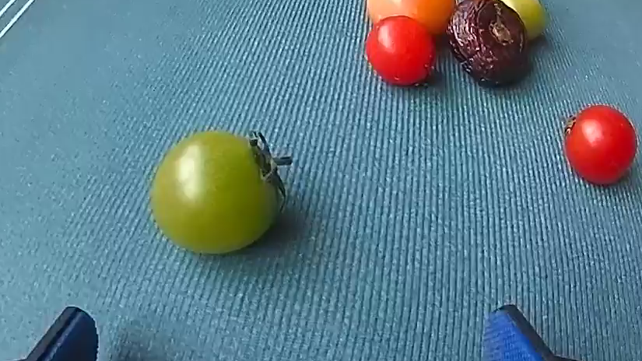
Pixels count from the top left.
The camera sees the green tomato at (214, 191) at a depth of 113 millimetres.
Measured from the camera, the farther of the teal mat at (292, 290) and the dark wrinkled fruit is the dark wrinkled fruit.
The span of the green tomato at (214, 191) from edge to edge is 35 millimetres.
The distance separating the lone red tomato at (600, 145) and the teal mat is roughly 117 millimetres.
